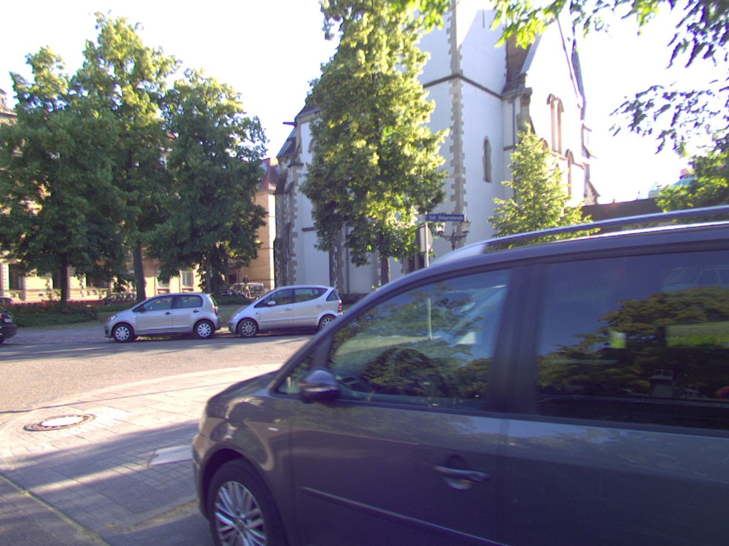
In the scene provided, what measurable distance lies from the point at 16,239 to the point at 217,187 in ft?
28.2

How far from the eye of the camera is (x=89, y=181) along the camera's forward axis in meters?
23.9

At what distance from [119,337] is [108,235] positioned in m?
11.2

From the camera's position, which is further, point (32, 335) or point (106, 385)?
point (32, 335)

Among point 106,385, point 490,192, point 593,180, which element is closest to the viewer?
point 106,385

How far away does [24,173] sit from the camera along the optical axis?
75.1ft

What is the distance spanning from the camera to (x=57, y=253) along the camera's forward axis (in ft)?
74.8

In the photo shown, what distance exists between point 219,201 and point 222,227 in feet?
3.44

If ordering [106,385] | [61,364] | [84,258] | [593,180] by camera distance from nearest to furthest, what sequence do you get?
[106,385]
[61,364]
[84,258]
[593,180]

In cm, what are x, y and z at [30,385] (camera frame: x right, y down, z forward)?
(-591, 192, 921)

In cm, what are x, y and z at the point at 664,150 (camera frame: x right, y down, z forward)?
(505, -200, 961)

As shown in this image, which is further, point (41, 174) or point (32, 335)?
point (41, 174)

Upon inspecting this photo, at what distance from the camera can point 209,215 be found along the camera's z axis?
71.0 ft

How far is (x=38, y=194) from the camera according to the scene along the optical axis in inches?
986

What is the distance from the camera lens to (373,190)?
21.8 meters

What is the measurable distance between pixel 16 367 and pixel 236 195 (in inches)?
452

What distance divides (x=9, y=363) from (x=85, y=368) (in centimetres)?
238

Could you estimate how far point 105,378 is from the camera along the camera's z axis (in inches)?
393

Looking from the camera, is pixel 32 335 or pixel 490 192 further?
pixel 490 192

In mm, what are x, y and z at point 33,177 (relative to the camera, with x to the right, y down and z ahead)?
(-14333, -4020, 22849)

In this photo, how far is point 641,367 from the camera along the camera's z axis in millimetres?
2668

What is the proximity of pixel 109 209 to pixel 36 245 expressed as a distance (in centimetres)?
487

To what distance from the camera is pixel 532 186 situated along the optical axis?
2473 cm
